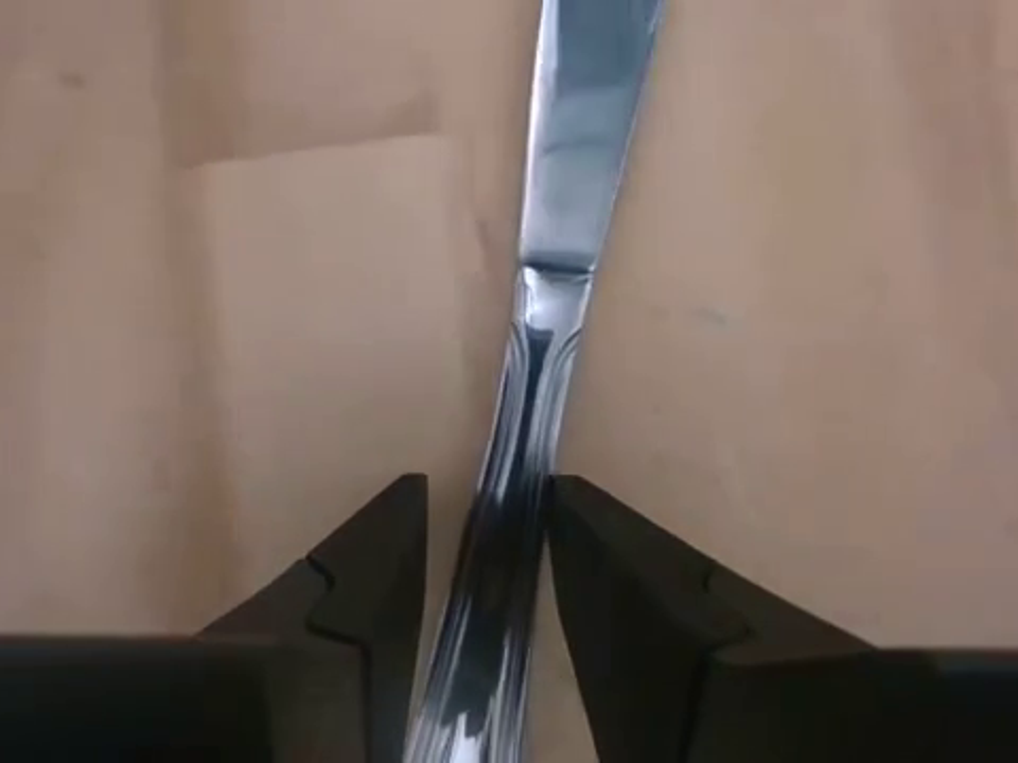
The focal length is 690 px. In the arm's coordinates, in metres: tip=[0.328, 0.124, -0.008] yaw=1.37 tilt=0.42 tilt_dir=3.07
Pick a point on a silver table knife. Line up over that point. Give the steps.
Silver table knife: pixel (580, 128)
Where the gripper would land: (501, 501)
Gap right in the image ~ 0.013 m
Gap up in the image ~ 0.061 m
Image right, in the arm's axes = (cos(yaw), sin(yaw)) = (cos(1.37), sin(1.37)) = (0.199, 0.980)
Image up, in the arm's axes = (-sin(yaw), cos(yaw)) = (-0.980, 0.199)
Move = gap right * image right + gap up * image up = 0.013 * (0.199, 0.980) + 0.061 * (-0.980, 0.199) = (-0.057, 0.025) m
New position = tip + move = (0.328, 0.124) + (-0.057, 0.025) = (0.271, 0.149) m
Length of the move = sqrt((-0.057)**2 + 0.025**2) = 0.062 m
Lined up already (within 0.02 m)? 0.062 >= 0.02, so no
